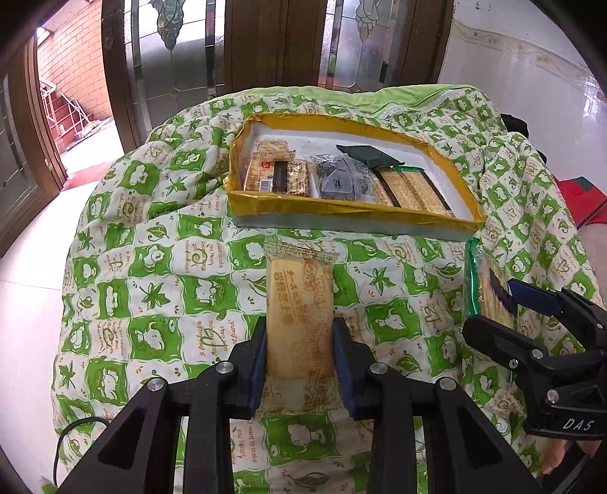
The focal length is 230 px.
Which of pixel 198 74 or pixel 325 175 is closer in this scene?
pixel 325 175

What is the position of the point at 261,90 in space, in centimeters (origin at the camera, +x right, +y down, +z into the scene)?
(-9.6, -42.8, 46.0)

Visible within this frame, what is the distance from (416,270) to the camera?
0.20 meters

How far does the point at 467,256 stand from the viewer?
12.4 cm

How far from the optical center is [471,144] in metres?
0.34

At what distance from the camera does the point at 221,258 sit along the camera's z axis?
0.599 ft

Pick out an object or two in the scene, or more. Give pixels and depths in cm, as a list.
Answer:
- yellow-rimmed white tray (341, 207): 19.1 cm
- long tan biscuit packet (299, 304): 11.6 cm

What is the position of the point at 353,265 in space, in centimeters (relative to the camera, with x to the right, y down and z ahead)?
(4.4, 0.3, 19.2)

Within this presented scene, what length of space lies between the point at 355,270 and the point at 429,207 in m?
0.14

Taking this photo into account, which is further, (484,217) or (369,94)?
(369,94)

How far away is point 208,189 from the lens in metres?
0.24

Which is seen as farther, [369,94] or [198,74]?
[198,74]

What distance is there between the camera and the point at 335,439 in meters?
0.12

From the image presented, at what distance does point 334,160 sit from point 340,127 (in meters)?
0.12

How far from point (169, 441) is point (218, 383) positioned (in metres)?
0.03

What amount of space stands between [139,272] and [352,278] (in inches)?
7.10

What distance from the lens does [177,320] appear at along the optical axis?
0.15 meters

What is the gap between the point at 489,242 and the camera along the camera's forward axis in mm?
243
